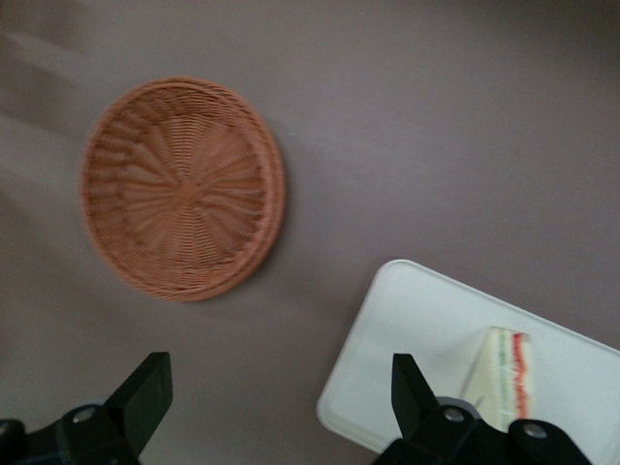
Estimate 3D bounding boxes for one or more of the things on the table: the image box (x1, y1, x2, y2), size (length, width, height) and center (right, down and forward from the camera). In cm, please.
brown wicker basket: [81, 78, 285, 301], [28.0, 28.0, 5.9], [-17.1, -5.5, 51.9] cm

